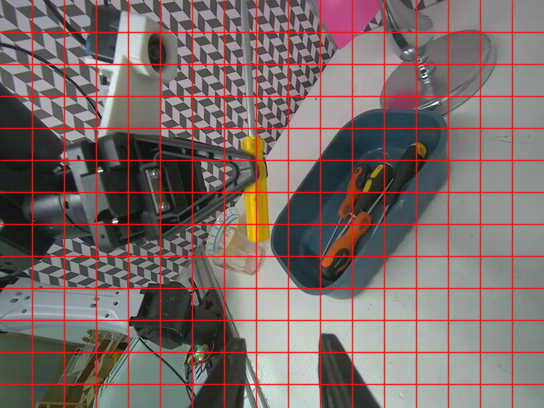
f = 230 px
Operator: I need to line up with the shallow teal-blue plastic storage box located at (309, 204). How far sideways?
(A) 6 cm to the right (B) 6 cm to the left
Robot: A
